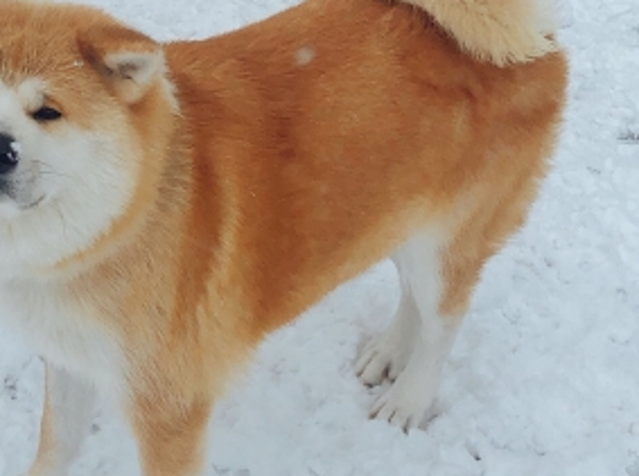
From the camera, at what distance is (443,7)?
289 centimetres

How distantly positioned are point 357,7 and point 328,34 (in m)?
0.14

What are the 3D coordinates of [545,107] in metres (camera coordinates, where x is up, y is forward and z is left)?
(0.38, 3.11, -0.64)

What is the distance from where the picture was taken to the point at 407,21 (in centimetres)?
294

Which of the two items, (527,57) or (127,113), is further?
(527,57)

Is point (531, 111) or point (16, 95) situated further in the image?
point (531, 111)

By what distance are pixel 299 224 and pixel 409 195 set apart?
0.35m

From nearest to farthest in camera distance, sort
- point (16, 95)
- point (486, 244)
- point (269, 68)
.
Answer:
point (16, 95)
point (269, 68)
point (486, 244)

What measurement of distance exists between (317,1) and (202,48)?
16.2 inches

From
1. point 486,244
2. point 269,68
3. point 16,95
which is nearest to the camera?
point 16,95

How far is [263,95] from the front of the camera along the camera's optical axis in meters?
2.73

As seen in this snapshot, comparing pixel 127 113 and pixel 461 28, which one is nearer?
pixel 127 113

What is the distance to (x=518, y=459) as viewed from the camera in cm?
353

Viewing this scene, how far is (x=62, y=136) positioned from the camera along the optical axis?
7.33 ft

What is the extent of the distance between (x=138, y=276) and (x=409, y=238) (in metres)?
0.94

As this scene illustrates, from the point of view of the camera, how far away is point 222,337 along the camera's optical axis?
8.93ft

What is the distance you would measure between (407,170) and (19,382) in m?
1.53

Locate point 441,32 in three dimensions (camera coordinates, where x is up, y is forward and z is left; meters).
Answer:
(0.57, 2.96, -0.34)

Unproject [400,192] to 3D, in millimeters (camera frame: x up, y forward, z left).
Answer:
(125, 2910, -218)

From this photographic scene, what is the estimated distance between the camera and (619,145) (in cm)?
443

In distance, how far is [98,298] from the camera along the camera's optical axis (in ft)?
8.14

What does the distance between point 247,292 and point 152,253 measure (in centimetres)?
35

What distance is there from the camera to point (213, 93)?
105 inches
